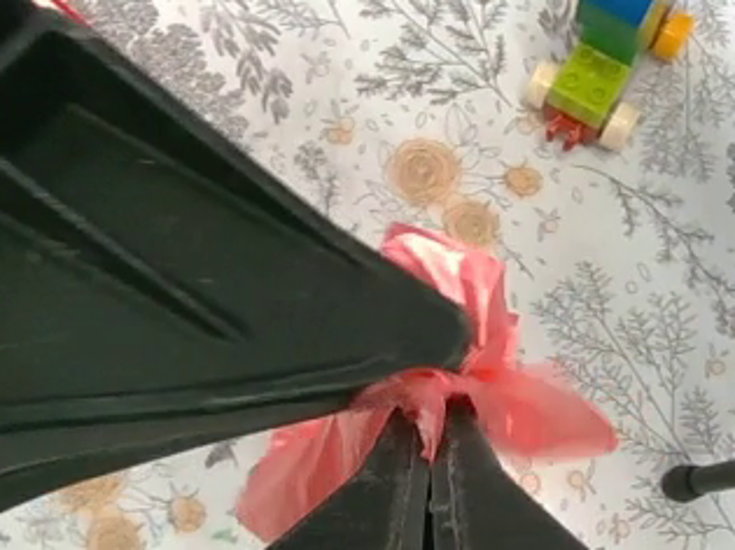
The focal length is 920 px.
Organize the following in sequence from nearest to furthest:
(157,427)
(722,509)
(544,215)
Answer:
(157,427) → (722,509) → (544,215)

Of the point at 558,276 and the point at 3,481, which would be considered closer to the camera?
the point at 3,481

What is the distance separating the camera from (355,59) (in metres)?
0.531

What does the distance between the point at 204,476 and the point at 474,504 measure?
40.1 centimetres

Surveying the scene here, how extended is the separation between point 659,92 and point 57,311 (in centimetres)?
44.9

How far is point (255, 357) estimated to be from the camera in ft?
0.440

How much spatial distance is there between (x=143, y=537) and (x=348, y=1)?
31.8 centimetres

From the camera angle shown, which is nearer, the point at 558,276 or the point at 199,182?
the point at 199,182

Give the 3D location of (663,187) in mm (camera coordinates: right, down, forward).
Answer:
(165, -49, 500)

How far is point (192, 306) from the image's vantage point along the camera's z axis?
0.134m

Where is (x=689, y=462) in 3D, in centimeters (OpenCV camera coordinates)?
(16.7, 9.8, 46.2)

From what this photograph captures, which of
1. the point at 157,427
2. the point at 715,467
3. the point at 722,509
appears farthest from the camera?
the point at 722,509

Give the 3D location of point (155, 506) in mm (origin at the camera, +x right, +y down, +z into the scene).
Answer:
(-108, 119, 476)

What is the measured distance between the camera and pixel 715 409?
468mm

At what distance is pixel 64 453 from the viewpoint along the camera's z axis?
0.130 m

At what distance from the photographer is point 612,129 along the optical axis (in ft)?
1.597

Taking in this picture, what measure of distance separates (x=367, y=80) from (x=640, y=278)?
7.48 inches

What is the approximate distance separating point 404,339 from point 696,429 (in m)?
0.374

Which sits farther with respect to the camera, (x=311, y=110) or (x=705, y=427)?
(x=311, y=110)

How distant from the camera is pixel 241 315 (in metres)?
0.137

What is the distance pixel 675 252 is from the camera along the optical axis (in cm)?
49.0

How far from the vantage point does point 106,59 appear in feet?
0.445
